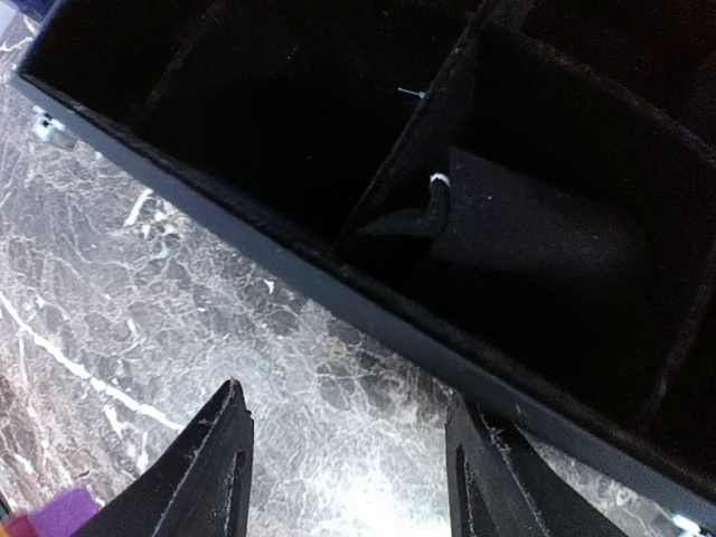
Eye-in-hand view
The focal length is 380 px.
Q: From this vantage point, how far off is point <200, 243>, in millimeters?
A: approximately 169 mm
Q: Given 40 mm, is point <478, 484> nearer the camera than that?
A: no
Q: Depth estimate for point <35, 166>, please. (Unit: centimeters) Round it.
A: approximately 23 cm
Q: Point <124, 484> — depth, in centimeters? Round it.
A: approximately 16 cm
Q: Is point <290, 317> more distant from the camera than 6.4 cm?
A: yes
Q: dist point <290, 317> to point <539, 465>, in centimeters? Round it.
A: approximately 11 cm
